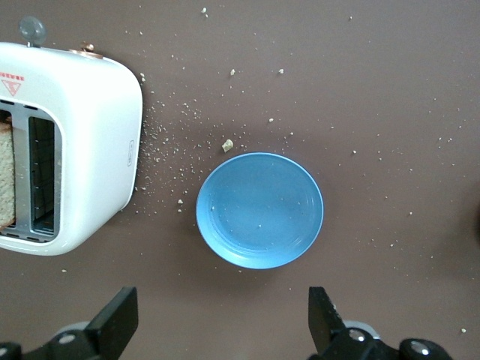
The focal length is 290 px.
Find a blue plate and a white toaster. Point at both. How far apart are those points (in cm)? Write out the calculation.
Blue plate: pixel (260, 204), depth ≈ 46.5 cm
White toaster: pixel (70, 103), depth ≈ 27.1 cm
Offset in the image plane ≈ 21.9 cm
Depth offset = 46.5 - 27.1 = 19.4 cm
Distance = sqrt(offset in the image plane^2 + depth offset^2) = sqrt(21.9^2 + 19.4^2) = 29.3 cm
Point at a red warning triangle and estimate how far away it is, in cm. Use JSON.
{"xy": [12, 86], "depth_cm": 26.4}
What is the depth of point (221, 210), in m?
0.470
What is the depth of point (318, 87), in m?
0.411
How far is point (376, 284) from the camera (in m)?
0.517
